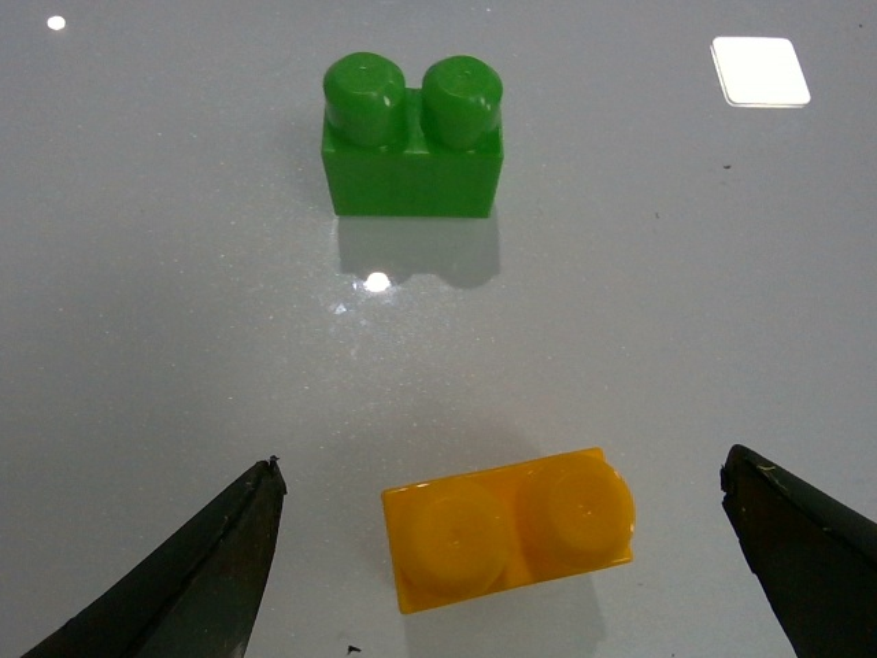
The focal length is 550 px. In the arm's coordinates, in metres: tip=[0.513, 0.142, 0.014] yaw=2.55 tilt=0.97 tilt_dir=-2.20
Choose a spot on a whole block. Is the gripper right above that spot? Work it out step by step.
Whole block: at (510, 528)
Going straight down, the gripper lands at: (464, 485)
Offset right in the image ≈ 0.011 m
Offset up in the image ≈ -0.009 m
Image right, in the arm's axes = (cos(yaw), sin(yaw)) = (cos(2.55), sin(2.55)) = (-0.830, 0.558)
Image up, in the arm's axes = (-sin(yaw), cos(yaw)) = (-0.558, -0.830)
Move = offset right × image right + offset up × image up = 0.011 × (-0.830, 0.558) + (-0.009) × (-0.558, -0.830) = (-0.004, 0.014) m
Goal = tip + move = (0.513, 0.142) + (-0.004, 0.014) = (0.509, 0.156) m
Distance to move = √((-0.004)² + 0.014²) = 0.015 m
Lined up (within 0.02 m)? 0.015 < 0.02, so yes
